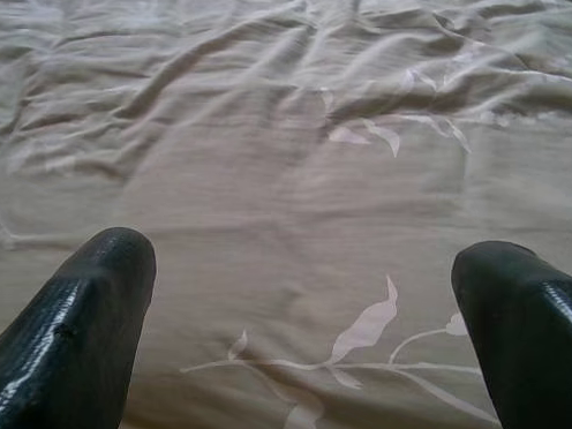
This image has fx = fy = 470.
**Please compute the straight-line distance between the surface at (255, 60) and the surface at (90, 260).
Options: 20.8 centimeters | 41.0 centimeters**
41.0 centimeters

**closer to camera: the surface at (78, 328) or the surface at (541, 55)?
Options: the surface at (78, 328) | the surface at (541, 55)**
the surface at (78, 328)

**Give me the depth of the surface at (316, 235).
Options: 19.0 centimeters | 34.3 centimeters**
34.3 centimeters

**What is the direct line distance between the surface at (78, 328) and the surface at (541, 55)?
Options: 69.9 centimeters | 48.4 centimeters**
48.4 centimeters

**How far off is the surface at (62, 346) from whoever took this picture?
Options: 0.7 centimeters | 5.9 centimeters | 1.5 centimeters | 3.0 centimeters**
5.9 centimeters

